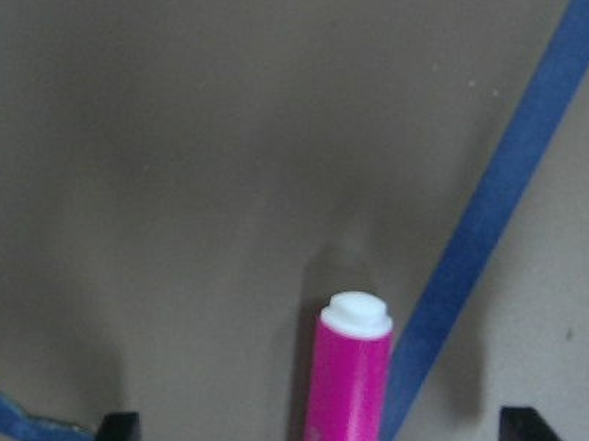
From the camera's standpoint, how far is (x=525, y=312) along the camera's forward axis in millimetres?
160

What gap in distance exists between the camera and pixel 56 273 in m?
0.150

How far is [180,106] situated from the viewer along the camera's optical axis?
144 millimetres

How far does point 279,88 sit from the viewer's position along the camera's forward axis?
0.477 ft

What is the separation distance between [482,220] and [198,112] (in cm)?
6.7

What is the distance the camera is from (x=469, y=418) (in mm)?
164

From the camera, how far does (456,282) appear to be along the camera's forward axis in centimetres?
15.7

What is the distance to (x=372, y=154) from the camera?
15.0 centimetres

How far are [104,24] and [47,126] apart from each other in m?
0.025

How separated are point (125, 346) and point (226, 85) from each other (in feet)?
0.207

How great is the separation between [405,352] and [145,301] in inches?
2.38

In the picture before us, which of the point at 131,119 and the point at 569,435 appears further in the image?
the point at 569,435

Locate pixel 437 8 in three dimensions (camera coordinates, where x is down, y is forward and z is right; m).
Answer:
(-0.045, 0.143, 0.030)

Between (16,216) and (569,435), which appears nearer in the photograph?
(16,216)

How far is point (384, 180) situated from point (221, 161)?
0.036 m

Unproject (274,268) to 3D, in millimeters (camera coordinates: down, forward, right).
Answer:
(11, 154, -4)

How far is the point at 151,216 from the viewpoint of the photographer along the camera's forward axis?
0.489 feet

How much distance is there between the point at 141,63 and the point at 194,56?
1.1 cm

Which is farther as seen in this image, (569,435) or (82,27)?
(569,435)

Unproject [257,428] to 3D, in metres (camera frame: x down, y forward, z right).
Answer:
(0.049, 0.162, -0.009)

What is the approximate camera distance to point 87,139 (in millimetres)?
144
